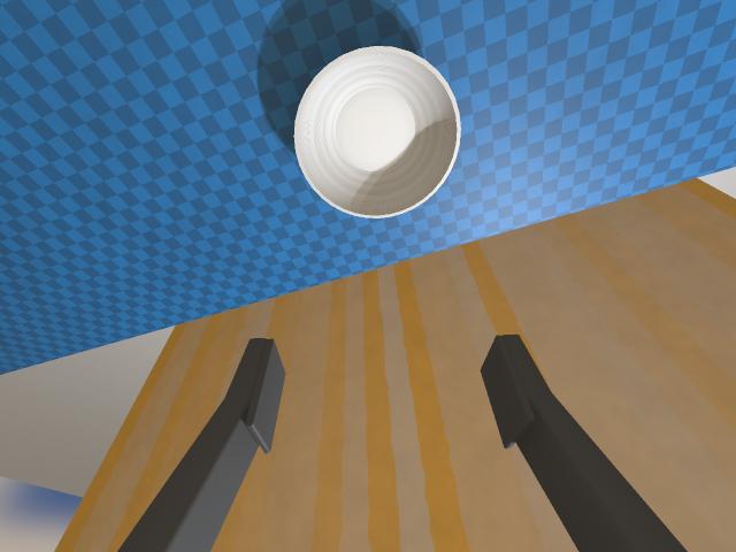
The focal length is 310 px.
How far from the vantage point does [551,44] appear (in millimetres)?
239

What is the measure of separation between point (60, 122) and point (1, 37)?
5.8 centimetres

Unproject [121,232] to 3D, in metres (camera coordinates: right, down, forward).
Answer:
(-0.268, -0.047, 0.339)

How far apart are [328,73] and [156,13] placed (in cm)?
12.8

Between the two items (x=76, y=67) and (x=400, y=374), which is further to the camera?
(x=400, y=374)

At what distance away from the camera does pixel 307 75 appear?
0.247 metres

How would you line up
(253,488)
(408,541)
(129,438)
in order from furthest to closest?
(129,438) → (253,488) → (408,541)

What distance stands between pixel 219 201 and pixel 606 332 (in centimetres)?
68.6

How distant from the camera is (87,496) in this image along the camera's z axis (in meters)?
0.720

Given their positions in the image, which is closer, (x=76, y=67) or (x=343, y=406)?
(x=76, y=67)

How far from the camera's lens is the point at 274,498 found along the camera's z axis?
0.580 m

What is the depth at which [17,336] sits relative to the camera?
1.481ft

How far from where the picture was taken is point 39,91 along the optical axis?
0.249 metres

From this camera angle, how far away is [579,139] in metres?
0.288

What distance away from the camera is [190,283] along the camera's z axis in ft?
1.288

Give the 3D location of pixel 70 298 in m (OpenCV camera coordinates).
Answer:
(-0.384, 0.029, 0.404)

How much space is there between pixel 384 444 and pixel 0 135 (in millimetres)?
639
